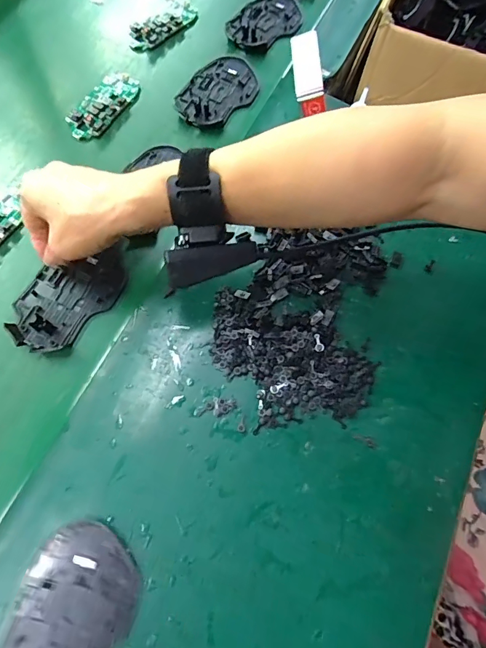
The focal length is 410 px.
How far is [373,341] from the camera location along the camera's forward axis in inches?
13.98

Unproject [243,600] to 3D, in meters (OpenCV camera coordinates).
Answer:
(0.000, 0.188, 0.288)

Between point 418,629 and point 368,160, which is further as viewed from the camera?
point 418,629

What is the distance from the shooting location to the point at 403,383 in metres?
0.343

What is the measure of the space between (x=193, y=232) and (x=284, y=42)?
0.343 m

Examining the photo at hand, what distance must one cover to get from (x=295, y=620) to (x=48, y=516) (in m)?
0.186

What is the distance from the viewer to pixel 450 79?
406 millimetres

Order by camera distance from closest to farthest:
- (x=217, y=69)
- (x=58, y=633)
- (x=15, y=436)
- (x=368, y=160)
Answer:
(x=368, y=160), (x=58, y=633), (x=15, y=436), (x=217, y=69)

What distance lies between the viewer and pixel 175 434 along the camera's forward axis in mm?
322

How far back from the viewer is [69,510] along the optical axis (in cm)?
29.8

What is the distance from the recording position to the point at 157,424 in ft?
1.062

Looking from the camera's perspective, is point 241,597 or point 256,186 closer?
point 256,186

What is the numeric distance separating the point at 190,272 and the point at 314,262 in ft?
0.408

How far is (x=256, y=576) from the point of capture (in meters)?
0.293

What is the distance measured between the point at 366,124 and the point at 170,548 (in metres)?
0.313

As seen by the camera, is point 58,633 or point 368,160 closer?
point 368,160

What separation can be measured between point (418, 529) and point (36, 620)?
0.269m

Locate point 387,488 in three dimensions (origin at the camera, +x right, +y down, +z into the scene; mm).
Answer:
(110, 124, 315)

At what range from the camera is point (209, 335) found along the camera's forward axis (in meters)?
0.346

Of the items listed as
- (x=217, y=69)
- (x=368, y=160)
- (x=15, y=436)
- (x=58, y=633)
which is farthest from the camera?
(x=217, y=69)

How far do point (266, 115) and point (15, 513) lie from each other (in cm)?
43.4

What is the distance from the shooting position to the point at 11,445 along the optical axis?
35.3 cm

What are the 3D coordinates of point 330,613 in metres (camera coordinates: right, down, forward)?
(0.060, 0.196, 0.287)
